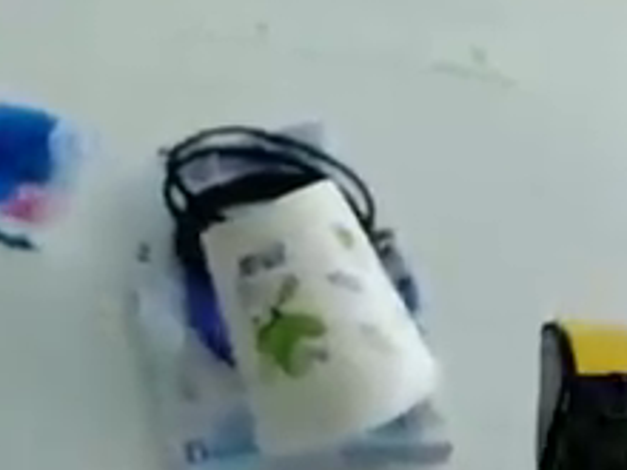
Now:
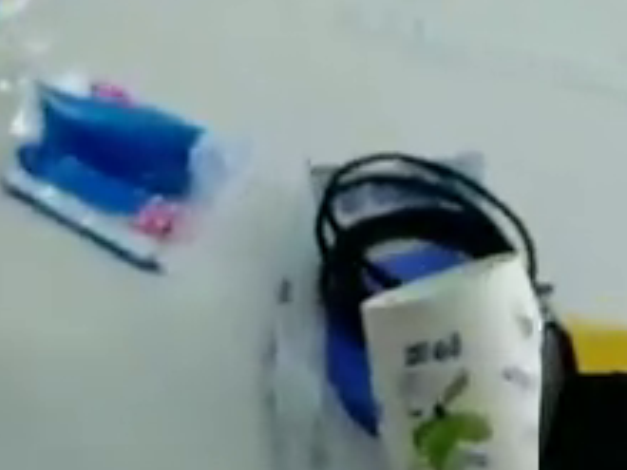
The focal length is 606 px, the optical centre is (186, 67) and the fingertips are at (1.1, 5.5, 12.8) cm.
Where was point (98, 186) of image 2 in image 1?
out of view
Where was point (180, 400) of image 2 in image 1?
[59, 354]
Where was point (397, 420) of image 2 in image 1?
[243, 330]
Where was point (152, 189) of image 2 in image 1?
[19, 177]
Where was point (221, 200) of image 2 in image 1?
[83, 182]
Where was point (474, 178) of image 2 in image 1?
[311, 144]
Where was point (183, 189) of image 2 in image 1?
[48, 174]
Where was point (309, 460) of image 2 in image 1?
[179, 393]
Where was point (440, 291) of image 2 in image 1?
[262, 211]
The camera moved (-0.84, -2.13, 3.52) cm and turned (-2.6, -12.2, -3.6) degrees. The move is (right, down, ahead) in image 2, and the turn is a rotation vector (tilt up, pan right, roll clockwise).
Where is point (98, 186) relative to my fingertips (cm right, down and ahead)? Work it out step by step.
In image 1: out of view, so can't triangulate
Depth by eye: about 33.4 cm
Right of the camera: about -5.0 cm
Down from the camera: about 6.7 cm
From the fingertips = (right, down, depth) - fingertips = (-5.0, 6.7, 33.4) - (1.1, 5.5, 12.8) = (-6.1, 1.2, 20.6) cm
If I closed now, would that point be between the fingertips? no
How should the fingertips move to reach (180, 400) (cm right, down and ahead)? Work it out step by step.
In image 1: (59, 354)
Lens distortion: too large to triangulate
Depth by eye: about 22.2 cm
Right of the camera: about -0.2 cm
Down from the camera: about 13.7 cm
From the fingertips = (right, down, depth) - fingertips = (-0.2, 13.7, 22.2) - (1.1, 5.5, 12.8) = (-1.3, 8.2, 9.4) cm
If I closed now, would that point be between the fingertips? no
